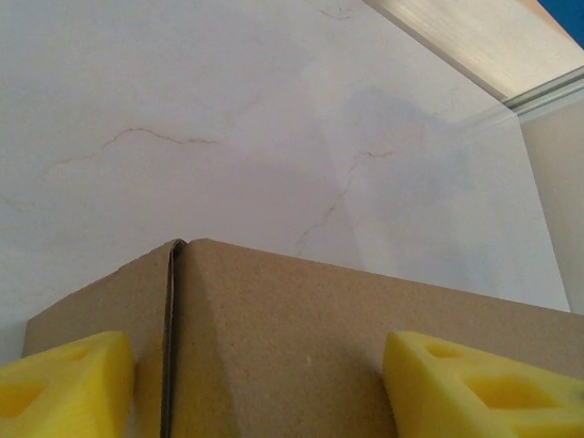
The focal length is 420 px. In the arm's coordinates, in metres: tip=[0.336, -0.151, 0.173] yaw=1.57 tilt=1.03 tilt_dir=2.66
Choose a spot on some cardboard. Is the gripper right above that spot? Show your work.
Cardboard: at (278, 336)
Spot straight below the gripper: (256, 353)
Error right in the image: about 0.000 m
Error up in the image: about 0.003 m
Image right, in the arm's axes = (cos(yaw), sin(yaw)) = (cos(1.57), sin(1.57)) = (0.001, 1.000)
Image up, in the arm's axes = (-sin(yaw), cos(yaw)) = (-1.000, 0.001)
Move = error right * image right + error up * image up = 0.000 * (0.001, 1.000) + 0.003 * (-1.000, 0.001) = (-0.003, 0.000) m
New position = tip + move = (0.336, -0.151) + (-0.003, 0.000) = (0.333, -0.151) m
Length of the move = sqrt((-0.003)^2 + 0.000^2) = 0.003 m
Lined up (within 0.02 m)? 0.003 < 0.02, so yes
